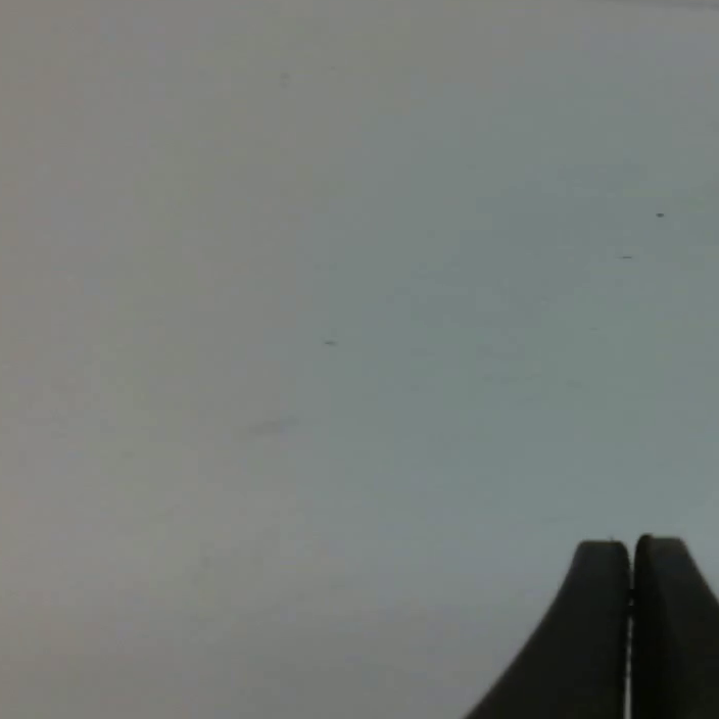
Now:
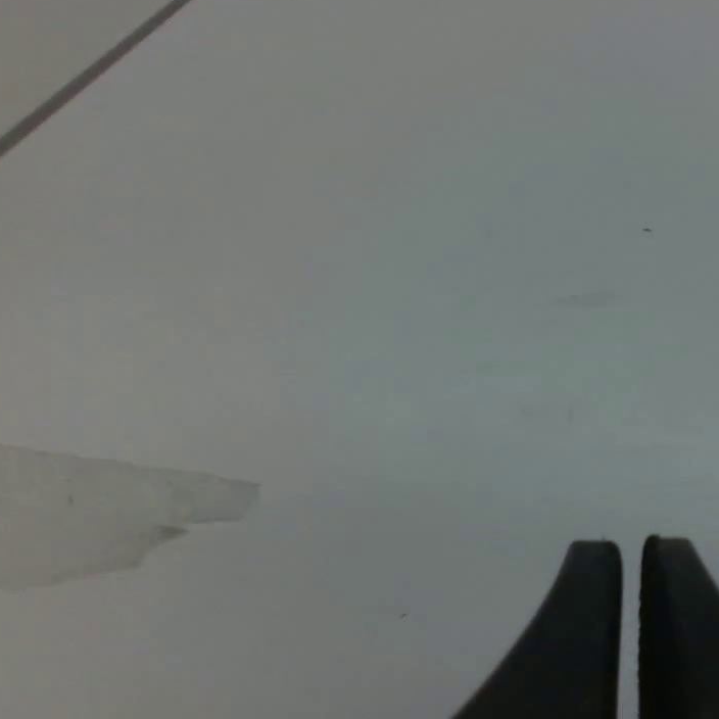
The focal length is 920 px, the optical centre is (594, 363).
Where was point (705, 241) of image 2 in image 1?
[379, 351]
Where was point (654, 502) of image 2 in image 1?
[326, 645]
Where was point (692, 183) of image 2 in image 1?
[366, 291]
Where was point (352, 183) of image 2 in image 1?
out of view
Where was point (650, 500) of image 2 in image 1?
[322, 644]
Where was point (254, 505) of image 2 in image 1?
out of view
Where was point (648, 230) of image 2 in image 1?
[319, 346]
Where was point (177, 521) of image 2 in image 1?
out of view
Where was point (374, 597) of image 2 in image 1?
out of view
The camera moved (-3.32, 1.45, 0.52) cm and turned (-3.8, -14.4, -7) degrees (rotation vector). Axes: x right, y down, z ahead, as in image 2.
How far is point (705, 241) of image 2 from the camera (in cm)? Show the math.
In image 1: (379, 351)
Lens distortion: small
Corrected for the turn = (379, 351) rotated by (3.8, 14.4, 7) degrees = (620, 279)
Parallax in x = 620 - 705 = -85 px
Pixels from centre = 620 - 594 = 26 px
Depth = (focal length * move right - pixels from centre * move ahead) / parallax = (920 * (-3.32) - 26 * 0.52) / (-85) = (-3054.4 - 13.52) / (-85) = -3067.92 / (-85) = 36.1 cm
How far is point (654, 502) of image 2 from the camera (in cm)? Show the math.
In image 1: (326, 645)
Lens distortion: small
Corrected for the turn = (326, 645) rotated by (3.8, 14.4, 7) degrees = (540, 550)
Parallax in x = 540 - 654 = -114 px
Pixels from centre = 540 - 594 = -54 px
Depth = (focal length * move right - pixels from centre * move ahead) / parallax = (920 * (-3.32) - (-54) * 0.52) / (-114) = (-3054.4 - (-28.08)) / (-114) = -3026.32 / (-114) = 26.5 cm
